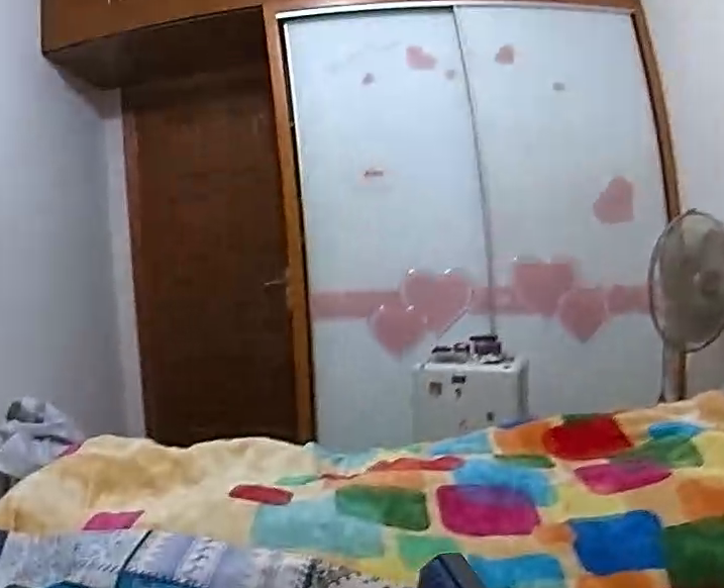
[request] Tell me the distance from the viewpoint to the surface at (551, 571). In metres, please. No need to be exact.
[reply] That's 0.75 m.
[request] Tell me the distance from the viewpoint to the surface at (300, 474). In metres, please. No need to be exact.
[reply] That's 1.15 m.
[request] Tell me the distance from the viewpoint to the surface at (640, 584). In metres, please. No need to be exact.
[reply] That's 0.71 m.
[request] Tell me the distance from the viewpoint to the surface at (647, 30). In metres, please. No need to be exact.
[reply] That's 2.23 m.
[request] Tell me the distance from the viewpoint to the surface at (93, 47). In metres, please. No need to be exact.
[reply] That's 2.42 m.
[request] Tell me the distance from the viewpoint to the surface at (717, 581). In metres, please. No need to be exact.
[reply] That's 0.70 m.
